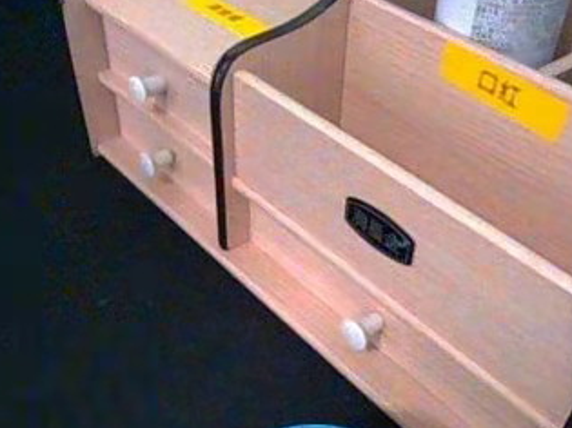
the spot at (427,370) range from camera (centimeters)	24.8
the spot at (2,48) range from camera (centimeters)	46.9
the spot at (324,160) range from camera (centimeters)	24.0
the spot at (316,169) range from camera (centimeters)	24.4
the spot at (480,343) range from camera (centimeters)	21.1
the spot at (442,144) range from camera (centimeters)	27.3
